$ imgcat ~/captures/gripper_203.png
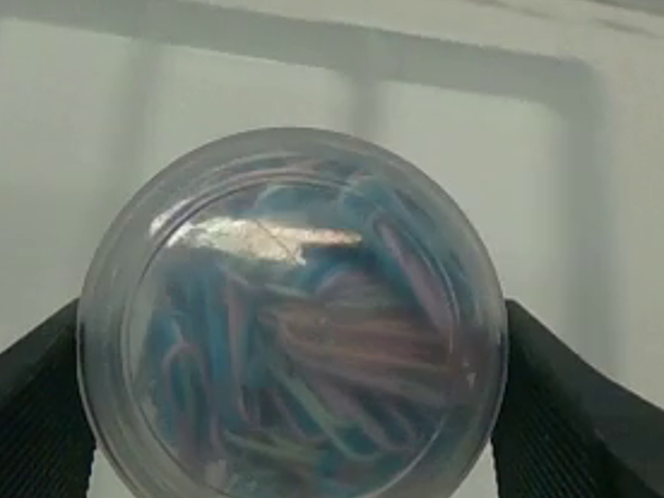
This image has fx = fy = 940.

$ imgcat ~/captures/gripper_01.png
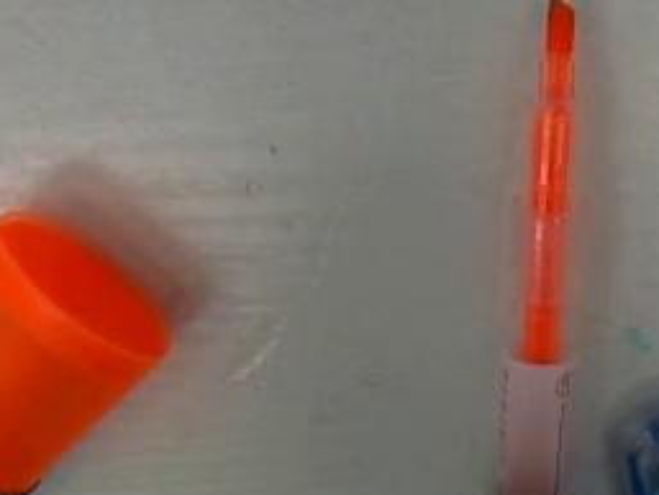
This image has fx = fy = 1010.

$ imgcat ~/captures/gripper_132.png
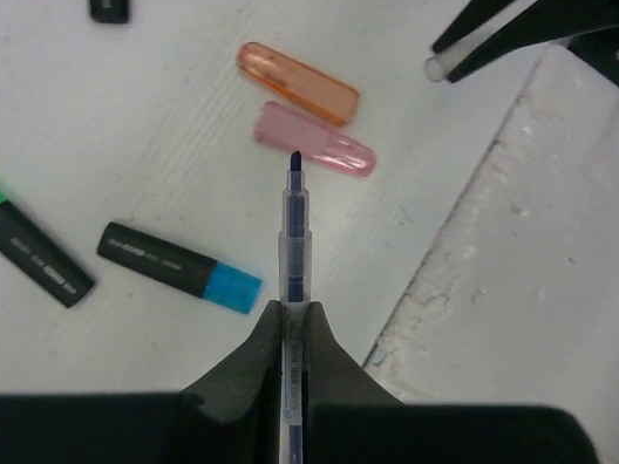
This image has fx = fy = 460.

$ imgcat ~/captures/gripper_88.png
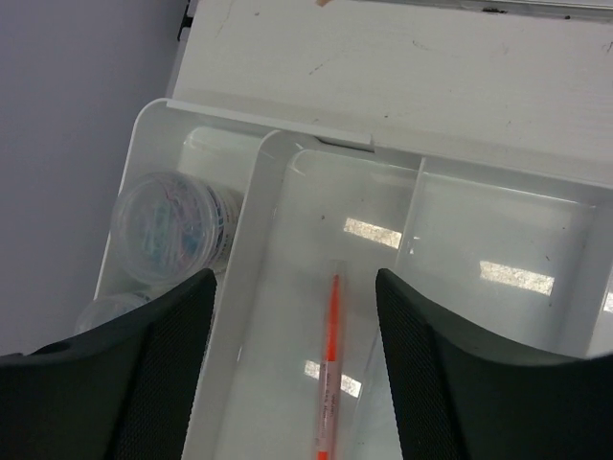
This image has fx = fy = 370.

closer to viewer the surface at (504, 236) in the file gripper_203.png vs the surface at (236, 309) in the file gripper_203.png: the surface at (236, 309) in the file gripper_203.png
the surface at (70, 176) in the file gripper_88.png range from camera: 249 mm
